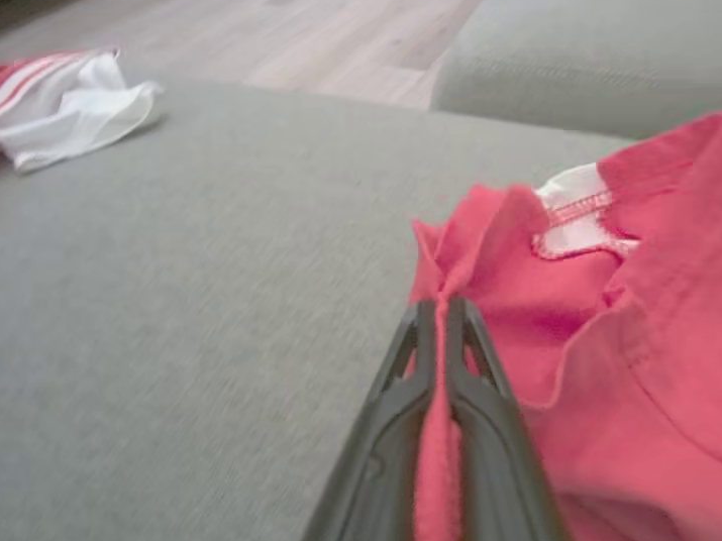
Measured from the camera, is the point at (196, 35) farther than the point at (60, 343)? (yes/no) Yes
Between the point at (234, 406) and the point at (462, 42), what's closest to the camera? That would be the point at (234, 406).
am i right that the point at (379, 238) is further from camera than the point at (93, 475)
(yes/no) Yes
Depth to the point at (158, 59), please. 152.5 cm.
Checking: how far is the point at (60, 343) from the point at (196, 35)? It comes to 161.7 cm.
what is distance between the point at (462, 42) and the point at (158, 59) 126.2 cm or so.
